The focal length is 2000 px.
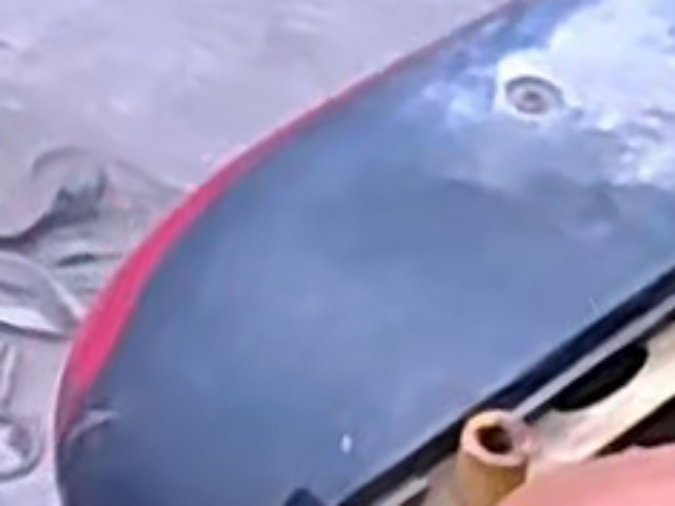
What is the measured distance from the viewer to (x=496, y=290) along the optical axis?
1.414ft

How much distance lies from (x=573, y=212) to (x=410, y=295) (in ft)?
0.16

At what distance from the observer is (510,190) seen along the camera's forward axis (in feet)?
1.48

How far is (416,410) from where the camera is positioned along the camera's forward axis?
40.7 centimetres

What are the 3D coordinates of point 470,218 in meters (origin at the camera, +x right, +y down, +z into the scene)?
(0.029, -0.007, 0.443)

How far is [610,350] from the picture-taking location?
43.3cm

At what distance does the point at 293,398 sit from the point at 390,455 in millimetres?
23

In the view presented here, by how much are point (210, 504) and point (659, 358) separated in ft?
0.36

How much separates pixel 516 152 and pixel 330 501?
10.6cm

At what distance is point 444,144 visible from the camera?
1.502ft

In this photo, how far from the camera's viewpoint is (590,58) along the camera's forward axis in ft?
1.59

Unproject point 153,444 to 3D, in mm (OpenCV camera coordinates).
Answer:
(-37, 39, 404)

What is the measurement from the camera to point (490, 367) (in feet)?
1.37

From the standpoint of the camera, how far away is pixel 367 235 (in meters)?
0.43

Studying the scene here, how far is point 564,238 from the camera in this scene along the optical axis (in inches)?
17.44

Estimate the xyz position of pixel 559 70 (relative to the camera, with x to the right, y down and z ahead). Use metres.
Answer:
(0.053, -0.043, 0.481)

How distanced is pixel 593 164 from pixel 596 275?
0.111 feet
